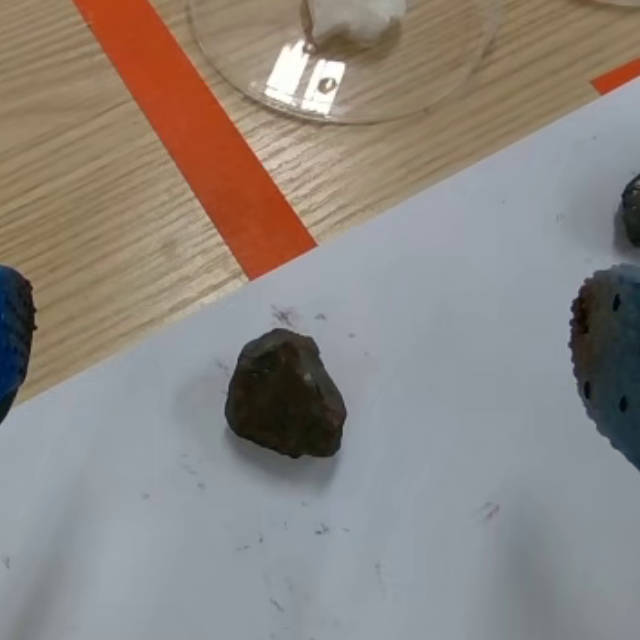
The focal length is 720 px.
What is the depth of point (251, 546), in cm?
15.3
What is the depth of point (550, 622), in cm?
14.7
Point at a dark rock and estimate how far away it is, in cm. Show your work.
Pixel: (287, 390)
Endpoints: (232, 374), (345, 412)
Size in pixels = √((345 − 232)² + (412 − 374)²) = 119 px
True size ≈ 2.5 cm
Distance = focal length × true size ÷ size in pixels = 720 × 2.5 ÷ 119 = 15.1 cm
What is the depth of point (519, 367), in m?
0.169
